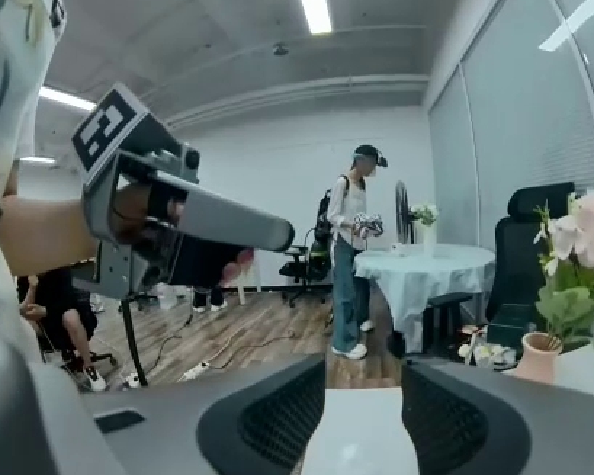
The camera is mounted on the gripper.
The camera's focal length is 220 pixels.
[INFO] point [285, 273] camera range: 3.03 meters
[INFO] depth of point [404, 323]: 1.02 meters
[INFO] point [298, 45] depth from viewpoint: 2.53 meters
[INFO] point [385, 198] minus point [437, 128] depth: 0.68 meters
